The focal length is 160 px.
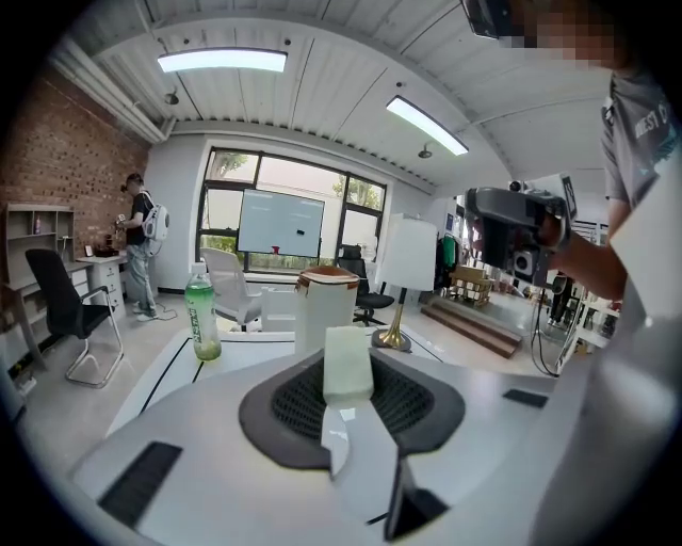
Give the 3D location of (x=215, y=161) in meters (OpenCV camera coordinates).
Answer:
(-2.274, -1.977, 2.041)

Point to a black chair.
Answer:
[66,310]

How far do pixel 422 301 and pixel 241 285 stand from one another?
146.28 inches

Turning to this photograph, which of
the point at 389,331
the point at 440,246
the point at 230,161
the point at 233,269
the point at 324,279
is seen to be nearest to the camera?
the point at 324,279

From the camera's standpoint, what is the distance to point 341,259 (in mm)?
2372

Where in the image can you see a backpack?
(158, 223)

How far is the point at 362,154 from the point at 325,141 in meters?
0.738

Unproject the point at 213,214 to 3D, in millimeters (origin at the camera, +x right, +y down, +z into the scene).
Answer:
(-2306, -1032, 2281)

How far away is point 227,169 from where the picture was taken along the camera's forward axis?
216.7 cm

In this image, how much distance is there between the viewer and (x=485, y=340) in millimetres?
1839

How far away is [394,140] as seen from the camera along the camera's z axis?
6.897 ft

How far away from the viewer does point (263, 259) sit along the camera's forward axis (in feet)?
9.019

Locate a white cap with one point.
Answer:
(199,269)

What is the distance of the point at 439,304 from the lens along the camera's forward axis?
3131mm

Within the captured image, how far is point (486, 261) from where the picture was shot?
177 millimetres

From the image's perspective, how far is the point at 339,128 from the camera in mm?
2001

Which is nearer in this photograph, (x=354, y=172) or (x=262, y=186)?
(x=262, y=186)

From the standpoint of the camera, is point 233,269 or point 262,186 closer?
point 233,269

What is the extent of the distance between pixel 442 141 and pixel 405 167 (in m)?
1.677

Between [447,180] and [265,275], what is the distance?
4257mm
